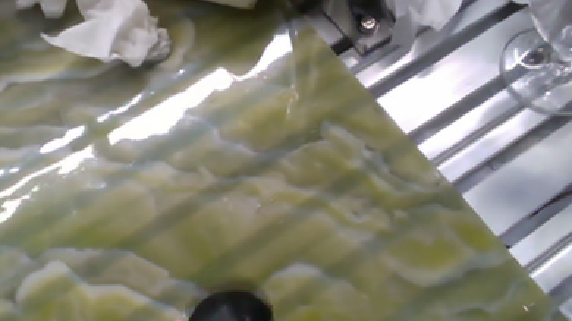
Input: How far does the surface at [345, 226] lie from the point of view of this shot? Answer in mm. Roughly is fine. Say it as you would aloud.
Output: three hundred seventy-eight millimetres
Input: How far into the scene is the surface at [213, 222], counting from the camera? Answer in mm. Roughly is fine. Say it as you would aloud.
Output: three hundred seventy-five millimetres
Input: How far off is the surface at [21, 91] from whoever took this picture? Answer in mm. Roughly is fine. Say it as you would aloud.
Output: four hundred four millimetres
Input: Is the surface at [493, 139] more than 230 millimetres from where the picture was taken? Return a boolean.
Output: true
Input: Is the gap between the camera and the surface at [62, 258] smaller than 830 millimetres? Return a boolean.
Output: true
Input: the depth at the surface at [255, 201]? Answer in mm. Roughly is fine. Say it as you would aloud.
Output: three hundred eighty-two millimetres
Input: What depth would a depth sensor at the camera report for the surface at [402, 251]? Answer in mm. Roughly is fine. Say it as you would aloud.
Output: three hundred seventy-four millimetres
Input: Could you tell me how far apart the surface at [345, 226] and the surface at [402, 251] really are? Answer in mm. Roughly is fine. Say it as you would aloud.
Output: thirty-four millimetres
